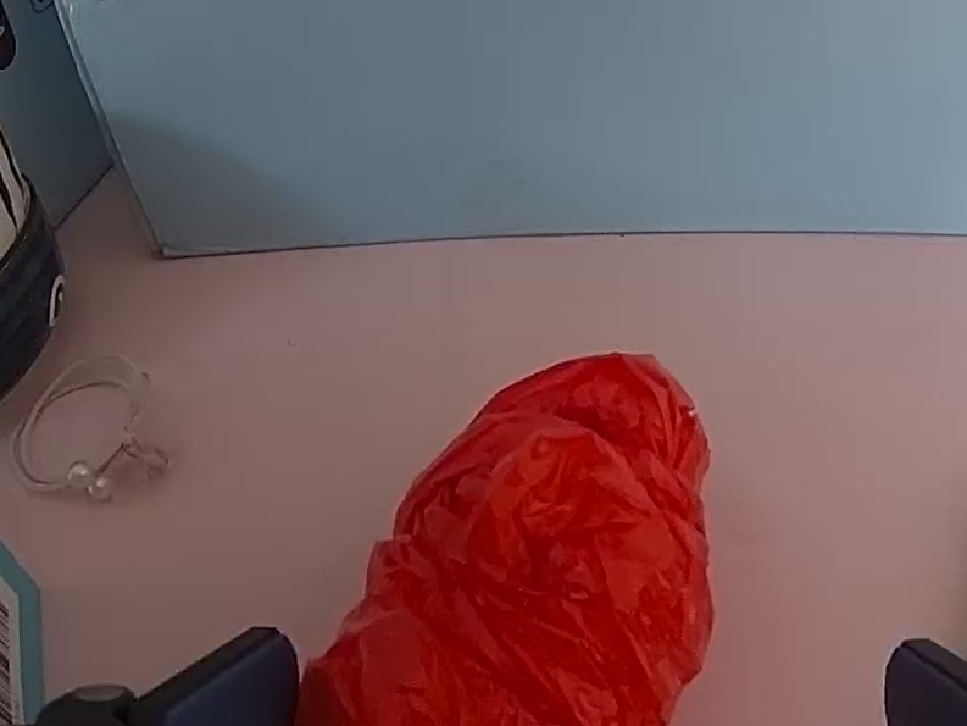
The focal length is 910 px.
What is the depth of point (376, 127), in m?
0.259
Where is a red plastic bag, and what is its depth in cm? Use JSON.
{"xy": [532, 626], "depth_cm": 12.2}
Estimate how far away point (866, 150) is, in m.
0.259
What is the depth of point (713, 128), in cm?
25.7
